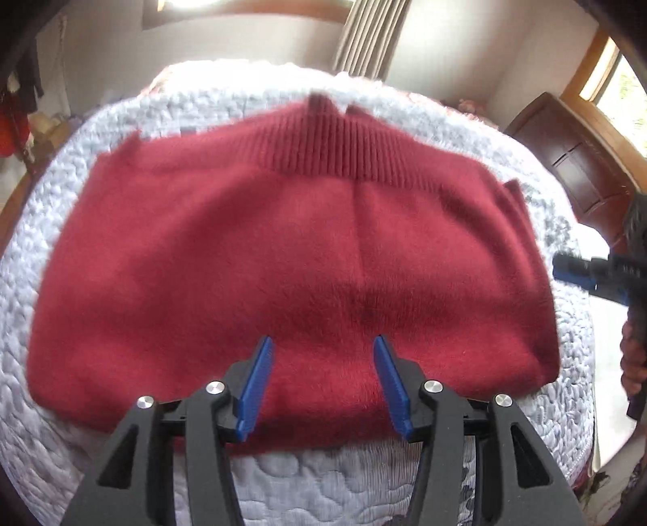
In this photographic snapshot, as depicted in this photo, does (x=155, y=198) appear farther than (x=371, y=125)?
No

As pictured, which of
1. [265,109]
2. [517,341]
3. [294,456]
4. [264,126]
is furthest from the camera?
[265,109]

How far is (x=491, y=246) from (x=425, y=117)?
0.237m

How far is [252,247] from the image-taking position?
0.163 m

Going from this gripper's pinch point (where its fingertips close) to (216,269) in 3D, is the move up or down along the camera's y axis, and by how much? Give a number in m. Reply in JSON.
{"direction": "up", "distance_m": 0.038}

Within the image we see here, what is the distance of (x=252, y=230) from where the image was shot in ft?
0.552

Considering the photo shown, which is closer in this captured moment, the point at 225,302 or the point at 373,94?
the point at 225,302

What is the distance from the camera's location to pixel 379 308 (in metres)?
0.158

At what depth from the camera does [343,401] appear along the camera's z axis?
5.20 inches

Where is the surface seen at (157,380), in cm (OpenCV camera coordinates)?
(-9.8, 6.3, 11.3)

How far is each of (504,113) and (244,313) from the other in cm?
236.9

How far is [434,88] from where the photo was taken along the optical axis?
141.1 centimetres

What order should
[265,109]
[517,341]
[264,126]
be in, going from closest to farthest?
1. [517,341]
2. [264,126]
3. [265,109]

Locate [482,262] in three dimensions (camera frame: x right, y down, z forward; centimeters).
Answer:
(14.2, -1.1, 18.8)

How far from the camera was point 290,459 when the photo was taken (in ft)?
0.409

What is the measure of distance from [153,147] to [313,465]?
1.048ft

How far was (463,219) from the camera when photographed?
0.209m

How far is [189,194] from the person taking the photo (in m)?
0.172

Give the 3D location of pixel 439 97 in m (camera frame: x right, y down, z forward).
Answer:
(0.958, -1.453, 1.480)

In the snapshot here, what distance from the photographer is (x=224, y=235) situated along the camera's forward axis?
0.534 ft

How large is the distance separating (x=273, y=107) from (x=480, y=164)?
0.908 ft

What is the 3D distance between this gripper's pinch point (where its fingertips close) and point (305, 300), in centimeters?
3.1

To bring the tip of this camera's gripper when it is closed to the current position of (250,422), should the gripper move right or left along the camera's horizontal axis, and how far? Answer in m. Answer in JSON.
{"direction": "left", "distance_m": 0.025}

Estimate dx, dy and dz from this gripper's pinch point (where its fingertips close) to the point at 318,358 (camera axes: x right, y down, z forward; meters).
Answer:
(-0.002, 0.014, 0.008)

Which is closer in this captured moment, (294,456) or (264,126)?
(294,456)

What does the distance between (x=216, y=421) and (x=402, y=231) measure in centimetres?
18.1

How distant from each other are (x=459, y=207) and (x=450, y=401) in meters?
0.206
